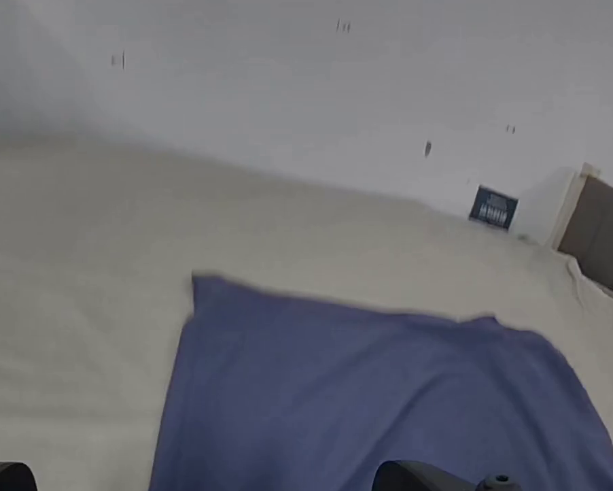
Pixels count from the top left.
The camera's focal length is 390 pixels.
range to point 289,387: 38.6 centimetres
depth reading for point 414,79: 109.5 centimetres
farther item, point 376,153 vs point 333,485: point 376,153
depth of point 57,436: 24.7 centimetres
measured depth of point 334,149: 117.4 centimetres
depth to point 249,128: 112.9 centimetres
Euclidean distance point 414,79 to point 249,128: 52.6 centimetres
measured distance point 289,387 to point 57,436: 23.5 centimetres
